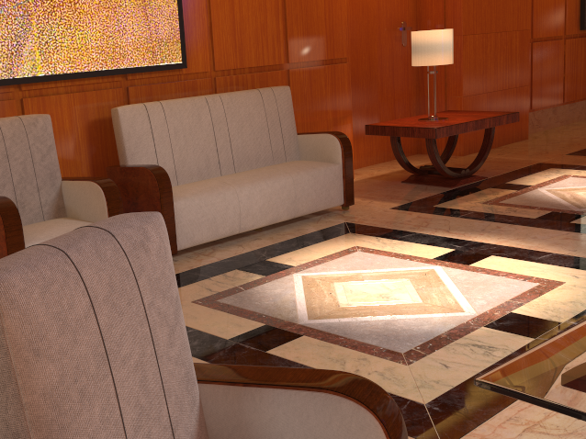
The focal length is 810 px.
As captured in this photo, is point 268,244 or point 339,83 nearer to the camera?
point 268,244

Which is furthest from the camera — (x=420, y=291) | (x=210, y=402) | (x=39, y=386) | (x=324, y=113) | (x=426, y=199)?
(x=324, y=113)

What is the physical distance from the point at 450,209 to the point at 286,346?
2.80m

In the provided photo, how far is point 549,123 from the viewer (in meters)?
10.0

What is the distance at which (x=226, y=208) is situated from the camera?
5205 millimetres

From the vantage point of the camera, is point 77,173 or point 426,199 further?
point 426,199

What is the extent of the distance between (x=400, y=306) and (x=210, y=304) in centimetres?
94

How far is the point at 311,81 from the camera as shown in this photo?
22.4 feet

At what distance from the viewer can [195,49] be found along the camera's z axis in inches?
231

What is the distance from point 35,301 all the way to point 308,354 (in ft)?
7.24

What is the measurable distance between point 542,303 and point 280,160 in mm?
2641

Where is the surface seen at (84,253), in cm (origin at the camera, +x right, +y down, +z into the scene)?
(-38, 6, 147)

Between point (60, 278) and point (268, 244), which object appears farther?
point (268, 244)

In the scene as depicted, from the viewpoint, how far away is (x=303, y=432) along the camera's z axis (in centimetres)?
169

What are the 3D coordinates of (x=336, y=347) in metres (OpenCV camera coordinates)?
(0.18, 0.54, 3.48)

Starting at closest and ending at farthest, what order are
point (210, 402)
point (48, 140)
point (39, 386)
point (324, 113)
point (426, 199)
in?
1. point (39, 386)
2. point (210, 402)
3. point (48, 140)
4. point (426, 199)
5. point (324, 113)

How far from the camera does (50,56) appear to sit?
4.97 m

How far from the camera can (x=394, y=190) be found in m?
6.81

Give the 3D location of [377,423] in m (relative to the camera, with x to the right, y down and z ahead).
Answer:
(0.17, 0.41, 1.64)

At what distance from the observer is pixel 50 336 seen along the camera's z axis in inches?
52.5

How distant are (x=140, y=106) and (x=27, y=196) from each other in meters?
1.10

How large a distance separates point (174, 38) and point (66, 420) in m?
4.62

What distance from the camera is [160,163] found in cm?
530
